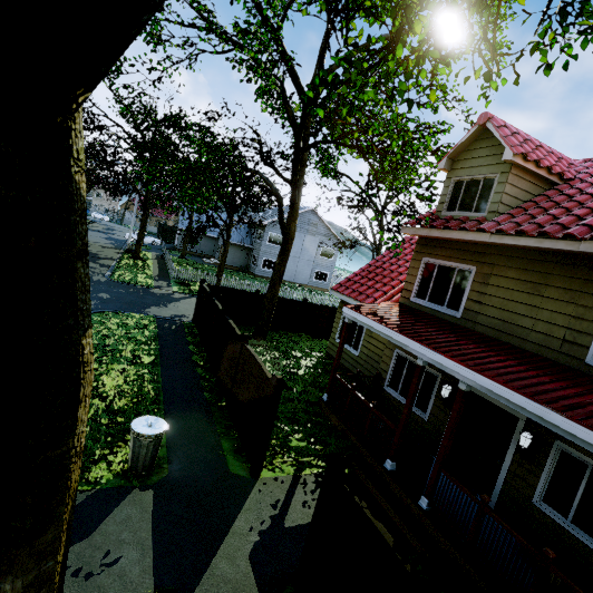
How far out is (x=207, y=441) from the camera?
845 centimetres

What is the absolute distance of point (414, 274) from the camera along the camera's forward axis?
1131 centimetres

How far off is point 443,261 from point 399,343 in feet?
10.8

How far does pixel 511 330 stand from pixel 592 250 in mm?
2357

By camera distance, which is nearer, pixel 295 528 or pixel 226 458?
pixel 295 528

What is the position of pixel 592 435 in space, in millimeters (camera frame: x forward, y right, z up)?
(4831, 3985, -1871)

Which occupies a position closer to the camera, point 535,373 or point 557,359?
point 535,373

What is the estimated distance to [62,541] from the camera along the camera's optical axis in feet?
7.78

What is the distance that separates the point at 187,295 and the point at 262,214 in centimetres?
2669

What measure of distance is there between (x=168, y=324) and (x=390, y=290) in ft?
33.6

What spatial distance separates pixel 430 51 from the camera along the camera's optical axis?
470cm

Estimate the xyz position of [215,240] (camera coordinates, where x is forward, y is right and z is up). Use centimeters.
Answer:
(5068, -1155, 801)

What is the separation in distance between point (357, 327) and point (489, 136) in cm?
836

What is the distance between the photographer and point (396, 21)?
7.62 metres

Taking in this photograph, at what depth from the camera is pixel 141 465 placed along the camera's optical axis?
22.2ft

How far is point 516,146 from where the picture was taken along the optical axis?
28.4 feet

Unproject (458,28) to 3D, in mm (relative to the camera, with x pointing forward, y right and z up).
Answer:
(4131, 1875, 3106)

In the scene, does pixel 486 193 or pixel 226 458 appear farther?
pixel 486 193

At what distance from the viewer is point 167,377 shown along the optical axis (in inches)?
443

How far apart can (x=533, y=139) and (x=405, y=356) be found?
709 cm

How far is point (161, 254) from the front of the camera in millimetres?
41889

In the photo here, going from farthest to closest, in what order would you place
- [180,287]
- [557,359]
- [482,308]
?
[180,287] → [482,308] → [557,359]

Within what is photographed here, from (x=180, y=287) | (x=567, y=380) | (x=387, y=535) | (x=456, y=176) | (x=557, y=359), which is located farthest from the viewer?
(x=180, y=287)
